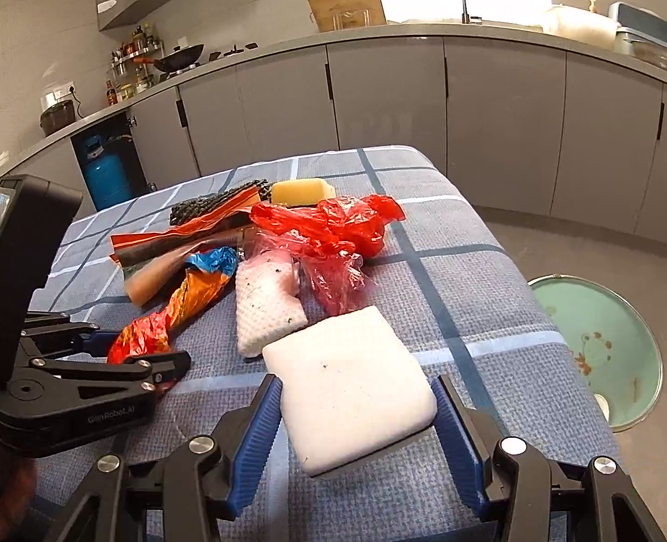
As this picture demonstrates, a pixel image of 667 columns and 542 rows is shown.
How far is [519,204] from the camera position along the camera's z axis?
1.102 metres

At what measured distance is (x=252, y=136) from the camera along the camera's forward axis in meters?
1.373

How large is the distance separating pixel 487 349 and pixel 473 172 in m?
1.113

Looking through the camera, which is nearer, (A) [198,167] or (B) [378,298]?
(B) [378,298]

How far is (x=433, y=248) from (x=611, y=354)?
12.83 inches

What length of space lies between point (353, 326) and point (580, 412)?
0.426ft

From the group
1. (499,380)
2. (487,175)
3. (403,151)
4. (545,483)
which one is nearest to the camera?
(545,483)

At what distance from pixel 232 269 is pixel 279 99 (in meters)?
1.202

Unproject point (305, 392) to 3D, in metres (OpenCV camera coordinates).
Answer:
(-0.010, 0.043, 0.113)

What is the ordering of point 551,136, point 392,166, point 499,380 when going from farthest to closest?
point 551,136, point 392,166, point 499,380

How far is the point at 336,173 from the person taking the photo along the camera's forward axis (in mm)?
443

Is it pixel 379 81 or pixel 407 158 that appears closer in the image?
pixel 407 158

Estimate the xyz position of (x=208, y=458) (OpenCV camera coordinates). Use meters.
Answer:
(-0.031, 0.044, 0.066)

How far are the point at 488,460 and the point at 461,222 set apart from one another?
0.857 feet

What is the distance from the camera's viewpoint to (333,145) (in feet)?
4.172

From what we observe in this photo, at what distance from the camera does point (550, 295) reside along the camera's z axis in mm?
362

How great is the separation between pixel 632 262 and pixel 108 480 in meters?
1.471

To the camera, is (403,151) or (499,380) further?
(403,151)

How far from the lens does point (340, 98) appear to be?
44.73 inches

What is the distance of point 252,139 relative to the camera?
1388 mm

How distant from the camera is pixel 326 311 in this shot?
0.708 feet

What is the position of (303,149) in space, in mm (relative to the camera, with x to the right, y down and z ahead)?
(-129, -514, 1329)

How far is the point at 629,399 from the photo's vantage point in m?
0.256
